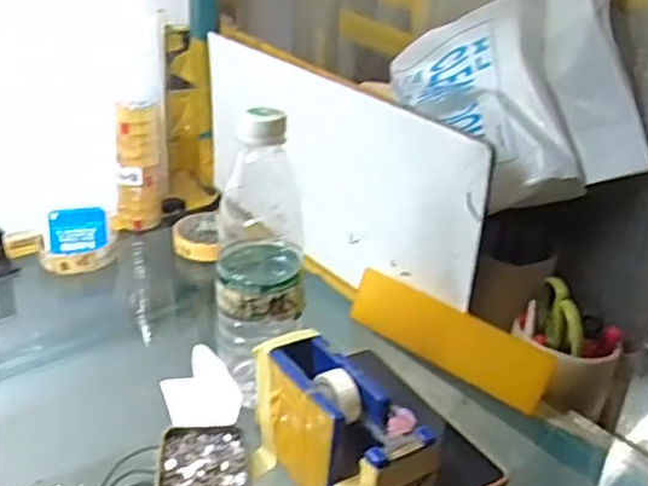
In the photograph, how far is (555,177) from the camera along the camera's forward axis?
56.5 centimetres

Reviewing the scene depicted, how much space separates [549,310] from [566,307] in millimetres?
46

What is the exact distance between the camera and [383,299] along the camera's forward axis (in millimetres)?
654

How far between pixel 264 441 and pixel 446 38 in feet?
1.32

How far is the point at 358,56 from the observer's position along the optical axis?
2.925 ft

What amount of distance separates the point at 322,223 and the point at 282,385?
0.995ft

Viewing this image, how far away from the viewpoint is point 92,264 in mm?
730

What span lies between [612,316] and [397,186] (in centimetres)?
21.9

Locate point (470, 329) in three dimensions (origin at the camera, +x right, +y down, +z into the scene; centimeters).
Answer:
(12.3, 7.3, 60.5)

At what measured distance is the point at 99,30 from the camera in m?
0.85

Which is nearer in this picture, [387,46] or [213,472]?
[213,472]

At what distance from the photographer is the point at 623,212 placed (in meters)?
0.60

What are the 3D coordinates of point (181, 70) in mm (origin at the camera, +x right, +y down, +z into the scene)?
(-176, -213, 859)

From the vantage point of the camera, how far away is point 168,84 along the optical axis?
0.87 metres

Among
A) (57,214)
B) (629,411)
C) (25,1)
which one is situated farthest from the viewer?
(25,1)

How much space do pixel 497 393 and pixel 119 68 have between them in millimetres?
601

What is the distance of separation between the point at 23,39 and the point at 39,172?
0.556 feet

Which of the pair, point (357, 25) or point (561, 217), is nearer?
point (561, 217)

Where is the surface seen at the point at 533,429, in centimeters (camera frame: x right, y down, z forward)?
(16.9, 15.1, 58.9)

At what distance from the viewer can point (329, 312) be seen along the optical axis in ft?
2.46

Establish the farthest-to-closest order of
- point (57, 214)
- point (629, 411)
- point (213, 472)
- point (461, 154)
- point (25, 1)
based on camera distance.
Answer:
point (25, 1)
point (57, 214)
point (629, 411)
point (461, 154)
point (213, 472)

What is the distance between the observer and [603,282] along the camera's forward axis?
641 millimetres
